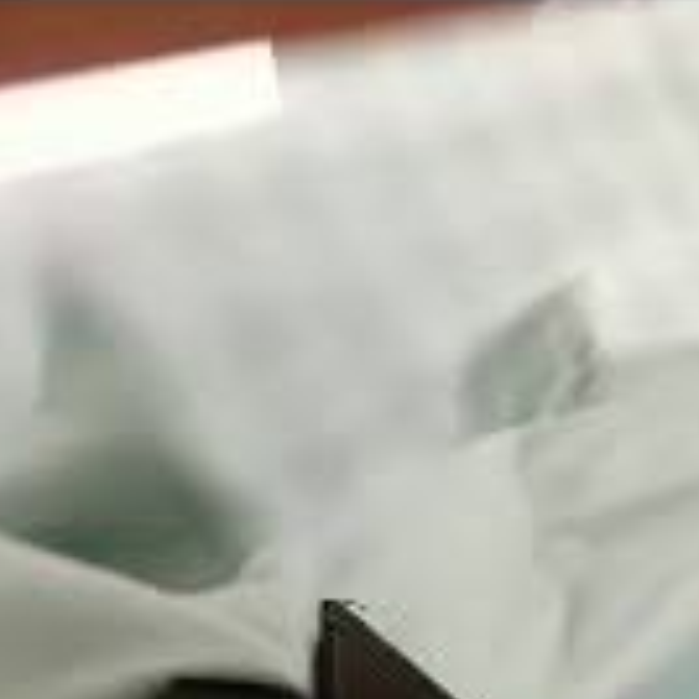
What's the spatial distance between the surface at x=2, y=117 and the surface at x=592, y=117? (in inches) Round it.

approx. 16 inches

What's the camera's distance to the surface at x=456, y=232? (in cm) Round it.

approx. 76 centimetres

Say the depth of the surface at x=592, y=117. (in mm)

approx. 867 millimetres

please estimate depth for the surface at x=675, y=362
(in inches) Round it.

approx. 31 inches

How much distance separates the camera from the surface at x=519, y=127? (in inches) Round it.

approx. 32 inches

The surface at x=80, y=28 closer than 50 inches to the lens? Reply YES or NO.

YES

